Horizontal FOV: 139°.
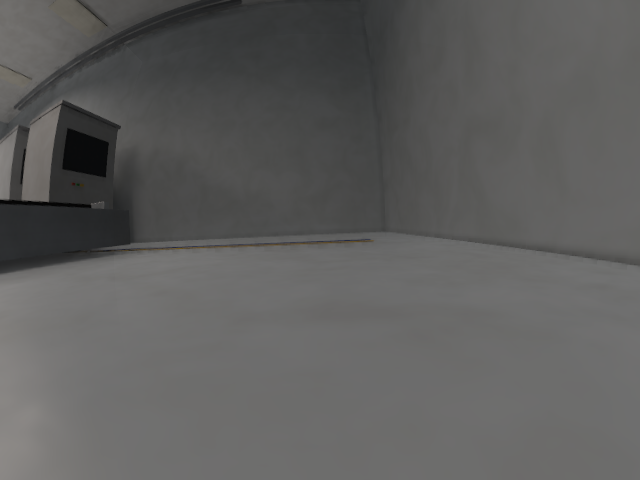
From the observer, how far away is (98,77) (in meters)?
3.371

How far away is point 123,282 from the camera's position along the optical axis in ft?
1.798

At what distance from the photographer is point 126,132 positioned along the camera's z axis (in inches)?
135.30

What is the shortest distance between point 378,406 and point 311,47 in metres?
4.433

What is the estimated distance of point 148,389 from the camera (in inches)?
5.98

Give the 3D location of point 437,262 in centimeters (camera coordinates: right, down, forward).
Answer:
(34.3, 6.6, 71.5)

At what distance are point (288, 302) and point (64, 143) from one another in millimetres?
3635

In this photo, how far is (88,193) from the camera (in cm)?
248.5

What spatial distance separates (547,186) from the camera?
0.691 m

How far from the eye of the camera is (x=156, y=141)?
11.287 ft

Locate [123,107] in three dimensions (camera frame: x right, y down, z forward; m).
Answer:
(-3.573, -2.409, 3.410)

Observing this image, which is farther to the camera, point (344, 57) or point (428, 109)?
point (344, 57)

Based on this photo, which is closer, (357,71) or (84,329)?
(84,329)

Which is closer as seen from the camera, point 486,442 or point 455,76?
point 486,442

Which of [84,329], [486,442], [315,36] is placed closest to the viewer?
[486,442]

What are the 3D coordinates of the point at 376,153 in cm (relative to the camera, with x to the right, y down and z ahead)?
(77.2, -118.1, 340.4)

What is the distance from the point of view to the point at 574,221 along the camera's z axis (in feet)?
1.873

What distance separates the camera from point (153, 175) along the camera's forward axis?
11.391ft

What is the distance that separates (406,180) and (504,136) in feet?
5.032

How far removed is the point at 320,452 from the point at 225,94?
4259 millimetres

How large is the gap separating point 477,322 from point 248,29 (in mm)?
4934

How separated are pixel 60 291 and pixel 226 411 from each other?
0.619 meters

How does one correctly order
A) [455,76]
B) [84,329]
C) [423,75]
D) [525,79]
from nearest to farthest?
1. [84,329]
2. [525,79]
3. [455,76]
4. [423,75]
